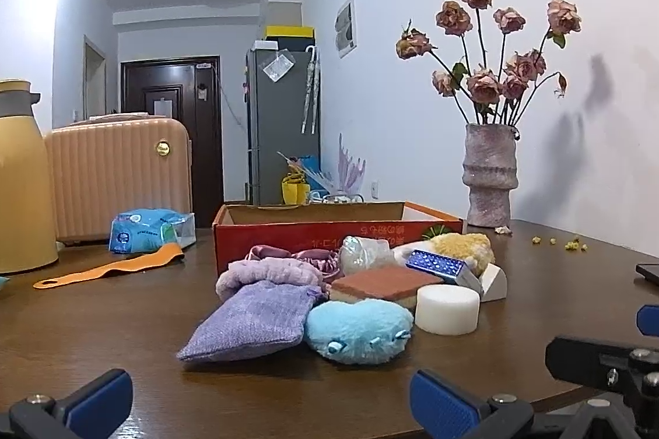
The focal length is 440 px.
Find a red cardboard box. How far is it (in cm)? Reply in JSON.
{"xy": [274, 232], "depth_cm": 53.5}
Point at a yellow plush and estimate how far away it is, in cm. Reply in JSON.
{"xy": [464, 246], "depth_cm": 46.1}
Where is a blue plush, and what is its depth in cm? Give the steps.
Position in the image: (359, 329)
Edges: (305, 330), (411, 333)
Size in the image = √((411 − 305)² + (333 − 330)²) = 106 px
True size ≈ 8.1 cm
Depth = focal length × true size ÷ size in the image = 440 × 8.1 ÷ 106 = 33.6 cm
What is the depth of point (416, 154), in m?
1.756
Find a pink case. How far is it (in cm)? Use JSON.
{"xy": [119, 178], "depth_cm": 79.5}
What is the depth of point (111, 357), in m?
0.338
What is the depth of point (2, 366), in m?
0.312
